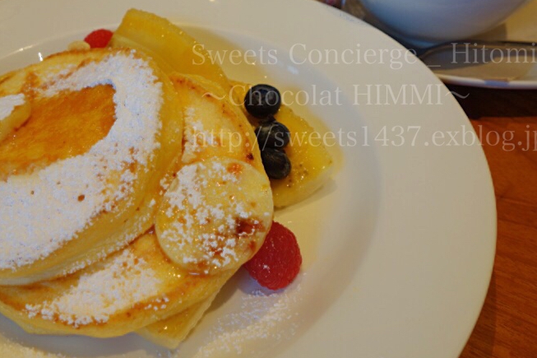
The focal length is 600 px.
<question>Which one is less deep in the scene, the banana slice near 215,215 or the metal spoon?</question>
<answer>banana slice</answer>
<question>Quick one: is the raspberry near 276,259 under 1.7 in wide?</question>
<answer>yes</answer>
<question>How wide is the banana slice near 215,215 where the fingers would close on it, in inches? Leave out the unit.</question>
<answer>1.4</answer>
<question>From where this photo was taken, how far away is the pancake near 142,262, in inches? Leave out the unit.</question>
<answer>7.2</answer>
